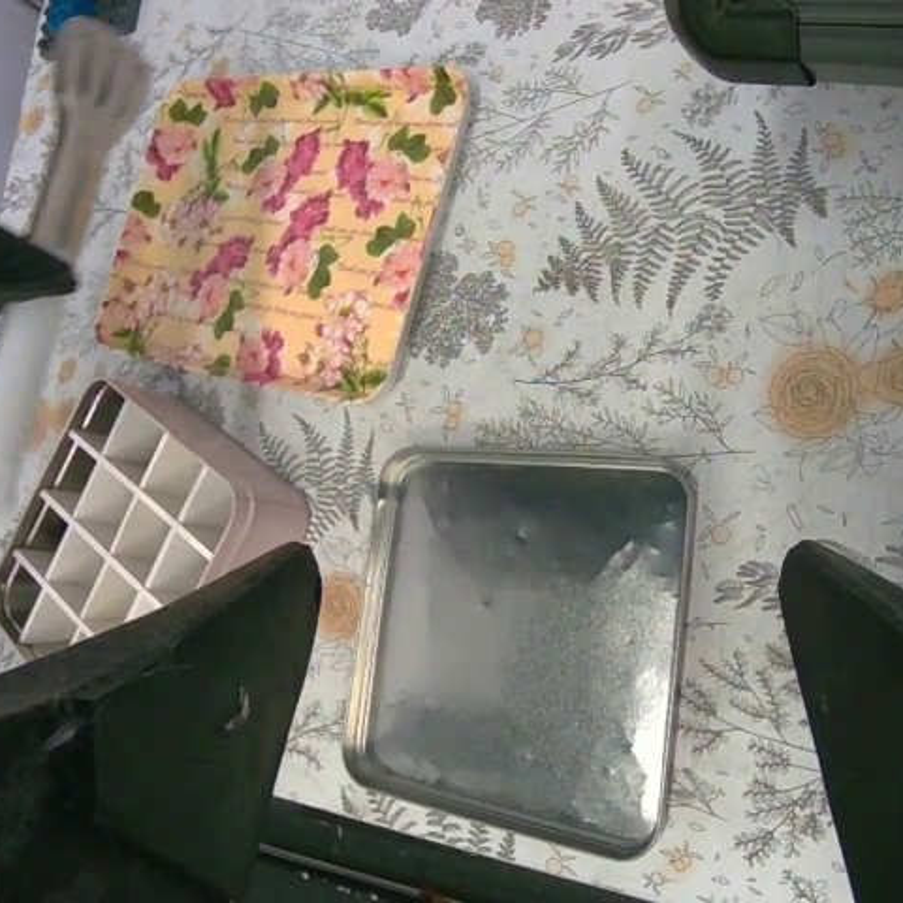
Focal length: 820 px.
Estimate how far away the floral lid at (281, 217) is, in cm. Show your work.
Actual size ~ 21.2 cm
Edge pixels: (237, 376), (321, 76)
Size in the image = sqrt((321 - 237)**2 + (376 - 76)**2) = 312 px
Depth = focal length * actual size / size in the image = 820 * 21.2 / 312 = 55.7 cm
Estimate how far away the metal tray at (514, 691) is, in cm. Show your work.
Actual size ~ 18.9 cm
Edge pixels: (498, 825), (544, 454)
Size in the image = sqrt((544 - 498)**2 + (825 - 454)**2) = 374 px
Depth = focal length * actual size / size in the image = 820 * 18.9 / 374 = 41.4 cm
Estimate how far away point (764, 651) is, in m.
0.362
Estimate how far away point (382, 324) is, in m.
0.494
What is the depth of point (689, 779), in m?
0.368
